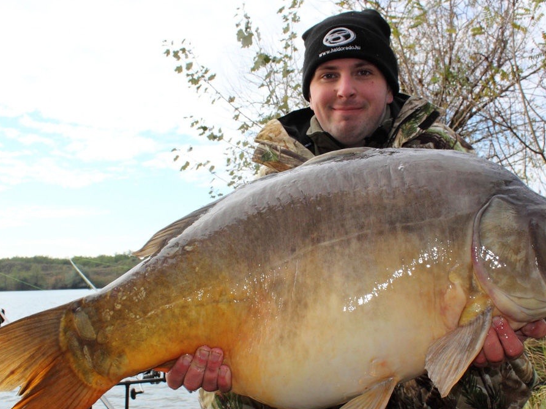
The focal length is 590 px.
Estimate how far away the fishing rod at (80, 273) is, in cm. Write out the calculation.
Endpoints: (68, 258), (96, 291)
Real size ≈ 28.6 cm
Apparent size = √((96 − 68)² + (291 − 258)²) = 43 px
Depth = focal length × real size / apparent size = 590 × 28.6 / 43 = 392.4 cm
